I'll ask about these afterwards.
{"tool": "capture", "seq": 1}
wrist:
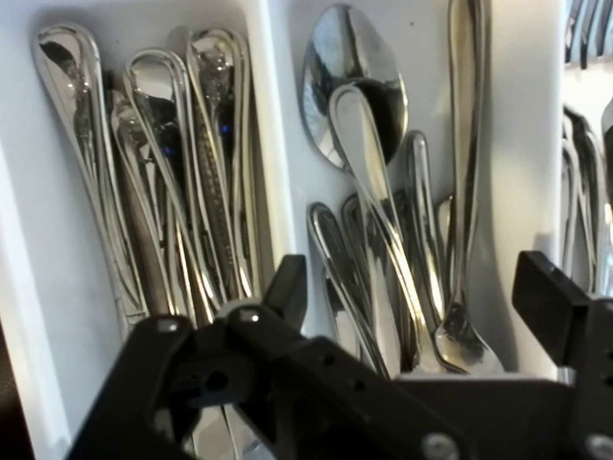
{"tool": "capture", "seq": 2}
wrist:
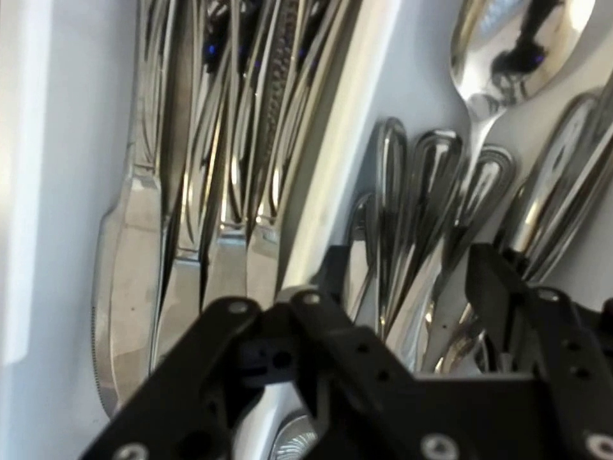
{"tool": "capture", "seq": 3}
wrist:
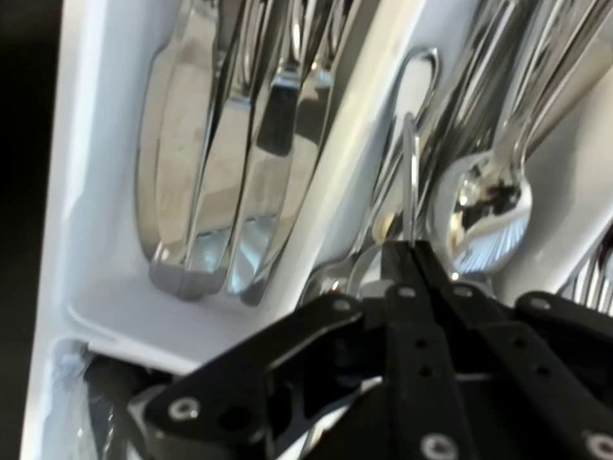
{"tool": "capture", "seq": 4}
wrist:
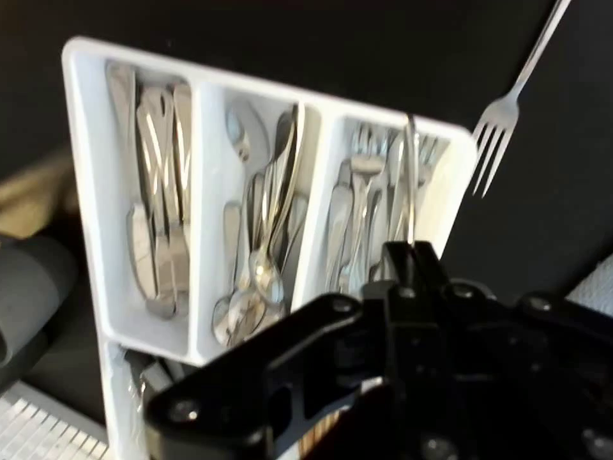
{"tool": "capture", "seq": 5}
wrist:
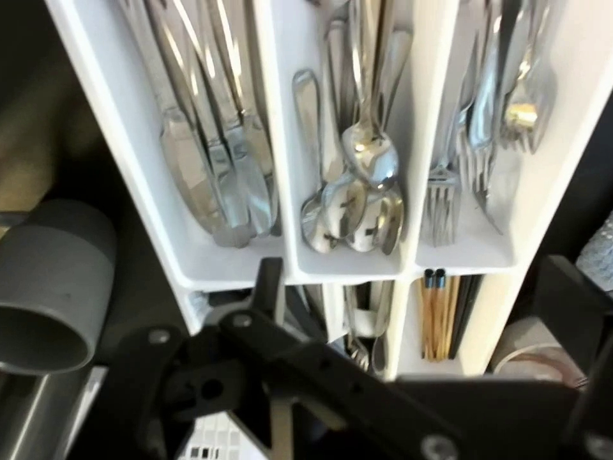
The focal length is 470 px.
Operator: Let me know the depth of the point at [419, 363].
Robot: about 18.7 inches
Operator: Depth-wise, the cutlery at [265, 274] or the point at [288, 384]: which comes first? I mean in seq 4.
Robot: the point at [288, 384]
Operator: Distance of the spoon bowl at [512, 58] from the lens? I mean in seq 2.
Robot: about 5.6 inches
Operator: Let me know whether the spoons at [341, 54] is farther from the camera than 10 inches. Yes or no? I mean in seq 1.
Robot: no
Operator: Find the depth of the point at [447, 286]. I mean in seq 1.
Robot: about 7.6 inches
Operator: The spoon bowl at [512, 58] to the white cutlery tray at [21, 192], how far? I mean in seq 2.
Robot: about 6.0 inches
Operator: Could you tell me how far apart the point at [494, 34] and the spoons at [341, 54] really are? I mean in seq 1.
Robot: about 2.3 inches
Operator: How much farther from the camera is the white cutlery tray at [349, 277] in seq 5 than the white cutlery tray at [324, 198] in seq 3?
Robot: 7.8 inches
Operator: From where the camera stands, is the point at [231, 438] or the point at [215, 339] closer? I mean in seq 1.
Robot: the point at [215, 339]
